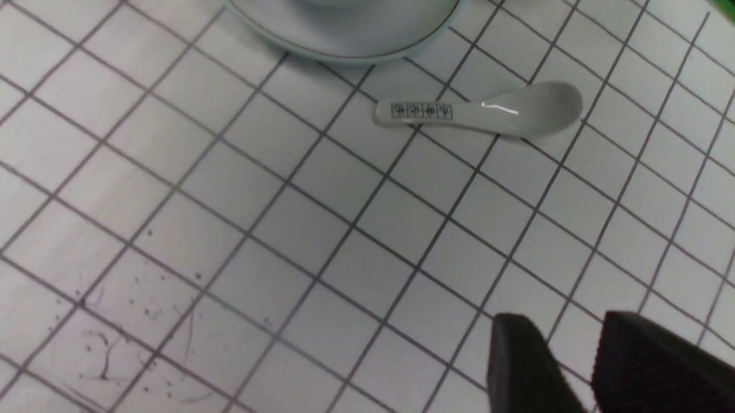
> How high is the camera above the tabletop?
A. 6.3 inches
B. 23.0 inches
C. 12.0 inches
C.
